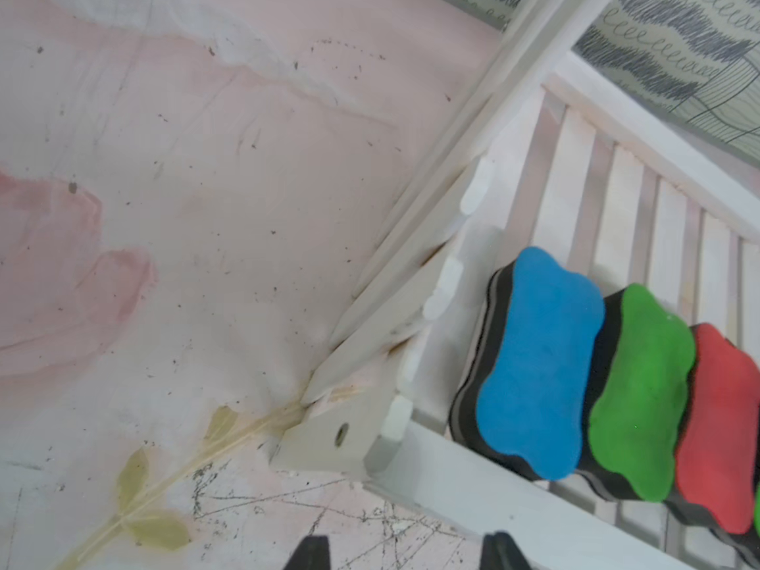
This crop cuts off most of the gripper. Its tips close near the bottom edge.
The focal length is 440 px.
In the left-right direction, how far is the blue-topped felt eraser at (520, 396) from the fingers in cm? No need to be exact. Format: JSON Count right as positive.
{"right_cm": 4}
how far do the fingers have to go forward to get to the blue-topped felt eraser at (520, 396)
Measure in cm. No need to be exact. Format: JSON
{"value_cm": 5}
